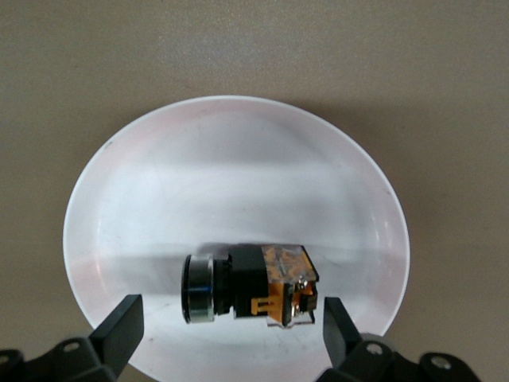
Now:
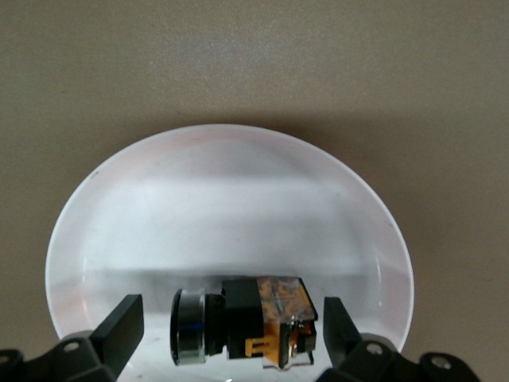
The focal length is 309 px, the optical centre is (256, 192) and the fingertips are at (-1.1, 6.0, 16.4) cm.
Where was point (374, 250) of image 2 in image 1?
[374, 219]
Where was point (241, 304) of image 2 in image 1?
[247, 267]
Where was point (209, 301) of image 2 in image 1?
[217, 265]
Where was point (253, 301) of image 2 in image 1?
[258, 265]
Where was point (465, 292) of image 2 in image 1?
[458, 259]
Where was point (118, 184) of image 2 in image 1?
[129, 155]
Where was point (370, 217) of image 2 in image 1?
[370, 187]
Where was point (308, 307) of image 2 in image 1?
[310, 270]
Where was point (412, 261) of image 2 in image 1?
[409, 231]
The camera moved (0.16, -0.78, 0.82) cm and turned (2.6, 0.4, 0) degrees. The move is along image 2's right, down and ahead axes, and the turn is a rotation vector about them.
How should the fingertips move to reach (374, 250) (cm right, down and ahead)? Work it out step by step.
In image 1: (374, 219)
Lens distortion: small
With the camera's turn undone = (374, 219) rotated by (-2.6, -0.4, 0) degrees = (372, 233)
Shift in y = 233 - 250 = -17 px
Pixels from centre = 233 - 192 = 41 px
Depth = (focal length * move down - pixels from centre * move ahead) / shift = (309 * (-0.78) - 41 * 0.82) / (-17) = (-241.02 - 33.62) / (-17) = -274.64 / (-17) = 16.2 cm
Right of the camera = (x - centre x) * depth / focal length = (374 - 256) * 16.2 / 309 = 6.2 cm
Down from the camera = (y - centre y) * depth / focal length = (250 - 192) * 16.2 / 309 = 3.0 cm
From the fingertips = (right, down, depth) - fingertips = (6.2, 3.0, 16.2) - (-1.1, 6.0, 16.4) = (7.3, -3.0, -0.2) cm
Between the fingers? no
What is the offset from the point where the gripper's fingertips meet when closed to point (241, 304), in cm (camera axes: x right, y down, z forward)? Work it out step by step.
In image 1: (247, 267)
Lens distortion: small
With the camera's turn undone = (247, 267) rotated by (-2.6, -0.4, 0) degrees = (245, 282)
Shift in y = 282 - 304 = -22 px
Pixels from centre = 282 - 192 = 90 px
Depth = (focal length * move down - pixels from centre * move ahead) / shift = (309 * (-0.78) - 90 * 0.82) / (-22) = (-241.02 - 73.8) / (-22) = -314.82 / (-22) = 14.3 cm
Right of the camera = (x - centre x) * depth / focal length = (241 - 256) * 14.3 / 309 = -0.7 cm
Down from the camera = (y - centre y) * depth / focal length = (304 - 192) * 14.3 / 309 = 5.2 cm
From the fingertips = (right, down, depth) - fingertips = (-0.7, 5.2, 14.3) - (-1.1, 6.0, 16.4) = (0.4, -0.8, -2.1) cm
Between the fingers? yes
